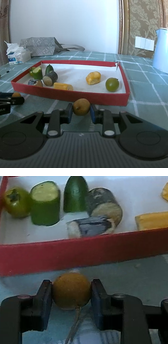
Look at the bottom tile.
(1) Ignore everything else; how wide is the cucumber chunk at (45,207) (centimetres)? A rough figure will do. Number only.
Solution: 3
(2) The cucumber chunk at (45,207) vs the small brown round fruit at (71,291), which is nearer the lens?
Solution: small brown round fruit
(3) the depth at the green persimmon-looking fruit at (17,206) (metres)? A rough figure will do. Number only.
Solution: 0.25
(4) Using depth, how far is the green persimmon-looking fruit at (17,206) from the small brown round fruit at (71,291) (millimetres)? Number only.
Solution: 141
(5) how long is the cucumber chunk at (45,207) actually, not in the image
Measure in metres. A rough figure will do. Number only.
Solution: 0.05
